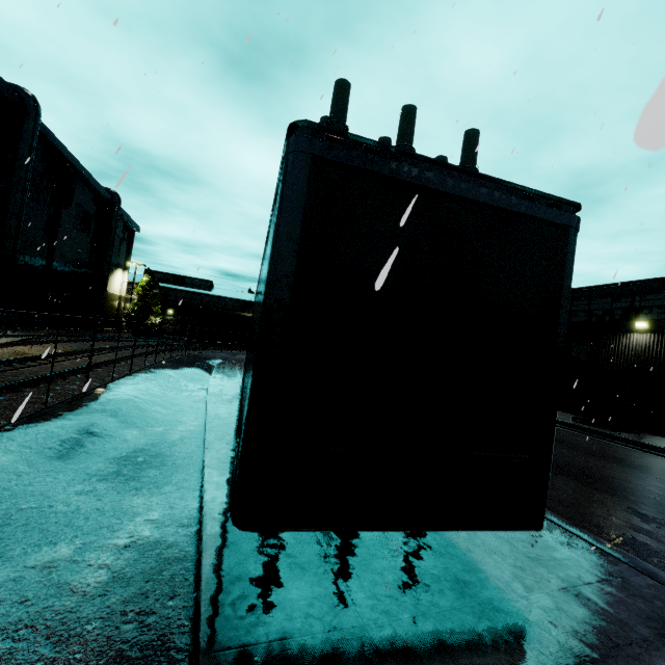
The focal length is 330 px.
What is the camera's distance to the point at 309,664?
2.30 m

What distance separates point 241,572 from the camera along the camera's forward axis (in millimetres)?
3096

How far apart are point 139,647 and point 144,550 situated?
51.4 inches

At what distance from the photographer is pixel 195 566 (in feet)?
12.2

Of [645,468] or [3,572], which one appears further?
[645,468]

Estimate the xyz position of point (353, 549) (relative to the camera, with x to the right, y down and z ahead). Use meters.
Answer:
(0.24, 2.40, 3.69)

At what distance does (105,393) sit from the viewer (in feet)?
32.0

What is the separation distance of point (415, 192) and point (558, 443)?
13588 millimetres

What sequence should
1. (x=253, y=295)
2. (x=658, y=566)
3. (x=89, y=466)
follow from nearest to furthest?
(x=658, y=566), (x=89, y=466), (x=253, y=295)

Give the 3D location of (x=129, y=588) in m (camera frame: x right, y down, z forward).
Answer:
(-2.02, 2.55, 3.31)

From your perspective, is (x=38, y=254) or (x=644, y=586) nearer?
(x=644, y=586)

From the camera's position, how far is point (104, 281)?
3838cm

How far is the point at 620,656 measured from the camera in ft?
9.01

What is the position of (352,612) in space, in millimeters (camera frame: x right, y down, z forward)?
(171, 2364, 2807)

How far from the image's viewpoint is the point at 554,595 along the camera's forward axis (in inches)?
133

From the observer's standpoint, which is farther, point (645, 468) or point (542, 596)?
point (645, 468)

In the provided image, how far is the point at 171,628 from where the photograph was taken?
2945 millimetres

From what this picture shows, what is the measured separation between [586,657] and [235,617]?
112 inches

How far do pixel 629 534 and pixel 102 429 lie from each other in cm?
1012

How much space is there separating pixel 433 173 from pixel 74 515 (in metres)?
5.79

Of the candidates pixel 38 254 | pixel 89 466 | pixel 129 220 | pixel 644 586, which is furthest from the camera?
pixel 129 220

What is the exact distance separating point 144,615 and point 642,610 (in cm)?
485

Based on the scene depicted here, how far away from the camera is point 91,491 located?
4961mm
